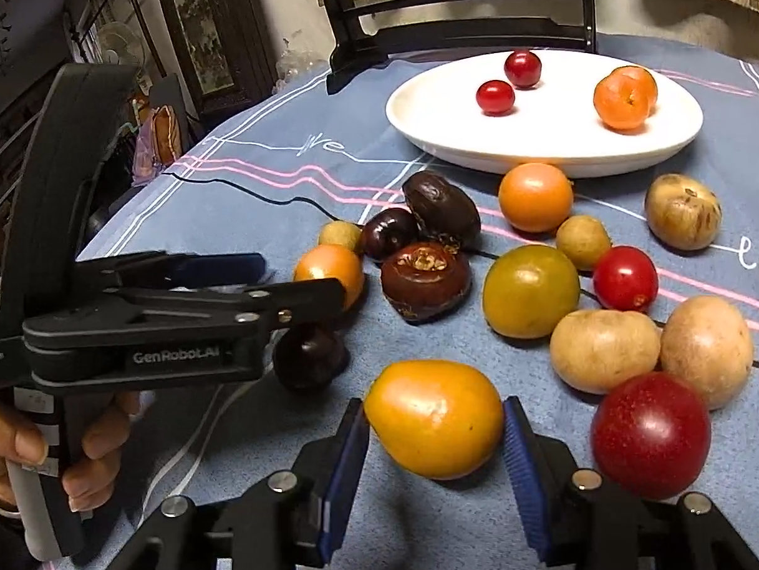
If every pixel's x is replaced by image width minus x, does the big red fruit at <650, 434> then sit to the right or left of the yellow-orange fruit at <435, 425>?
left
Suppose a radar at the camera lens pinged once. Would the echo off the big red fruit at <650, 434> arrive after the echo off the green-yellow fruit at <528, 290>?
no
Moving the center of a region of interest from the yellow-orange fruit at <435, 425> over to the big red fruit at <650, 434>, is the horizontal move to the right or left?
right
